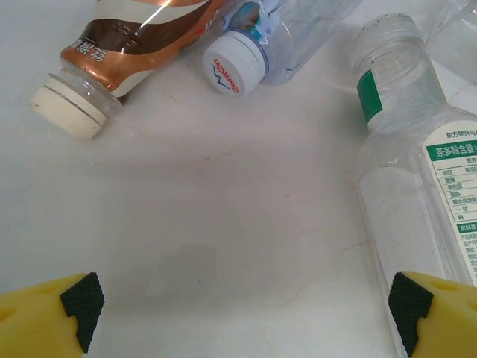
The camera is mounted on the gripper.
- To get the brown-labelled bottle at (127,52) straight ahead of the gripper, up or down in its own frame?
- Up.
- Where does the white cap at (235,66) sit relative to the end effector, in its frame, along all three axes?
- Left by 0.4 centimetres, up by 5.9 centimetres, forward by 8.6 centimetres.
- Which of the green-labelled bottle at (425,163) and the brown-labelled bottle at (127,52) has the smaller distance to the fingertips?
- The green-labelled bottle.
